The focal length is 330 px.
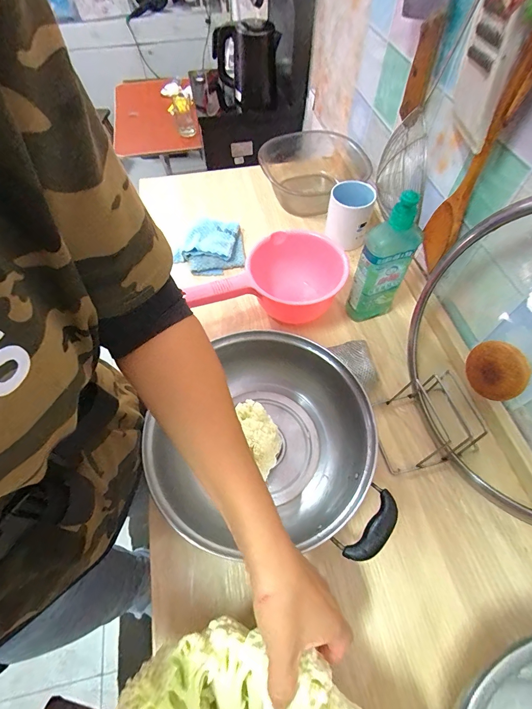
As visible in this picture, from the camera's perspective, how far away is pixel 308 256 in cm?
55.6

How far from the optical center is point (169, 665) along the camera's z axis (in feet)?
0.83

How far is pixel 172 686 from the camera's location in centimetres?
24.6

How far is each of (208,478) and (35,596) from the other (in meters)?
0.19

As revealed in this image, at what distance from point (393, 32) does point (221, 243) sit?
43.9cm

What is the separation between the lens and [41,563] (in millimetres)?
276

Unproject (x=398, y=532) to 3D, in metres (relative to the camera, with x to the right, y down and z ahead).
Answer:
(0.164, 0.221, 0.408)

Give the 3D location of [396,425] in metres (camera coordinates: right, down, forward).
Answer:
(0.189, 0.103, 0.474)

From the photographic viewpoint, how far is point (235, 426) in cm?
26.5

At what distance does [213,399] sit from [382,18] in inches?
28.09

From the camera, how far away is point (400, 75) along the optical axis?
0.54 meters

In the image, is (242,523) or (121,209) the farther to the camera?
(242,523)

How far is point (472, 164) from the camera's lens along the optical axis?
0.42 meters

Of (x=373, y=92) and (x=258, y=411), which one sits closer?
(x=258, y=411)

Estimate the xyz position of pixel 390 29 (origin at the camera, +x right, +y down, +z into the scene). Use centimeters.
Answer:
(20.5, -53.5, 54.1)

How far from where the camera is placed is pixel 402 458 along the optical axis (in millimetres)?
449

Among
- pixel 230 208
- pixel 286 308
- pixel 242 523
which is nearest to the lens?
pixel 242 523

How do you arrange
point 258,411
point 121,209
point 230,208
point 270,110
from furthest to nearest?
point 270,110 → point 230,208 → point 258,411 → point 121,209

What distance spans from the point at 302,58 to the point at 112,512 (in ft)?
3.75

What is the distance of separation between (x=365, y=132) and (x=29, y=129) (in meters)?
0.72

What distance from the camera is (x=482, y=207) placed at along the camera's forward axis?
44.7 cm

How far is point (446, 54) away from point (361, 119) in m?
0.29

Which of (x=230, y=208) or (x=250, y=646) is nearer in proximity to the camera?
(x=250, y=646)
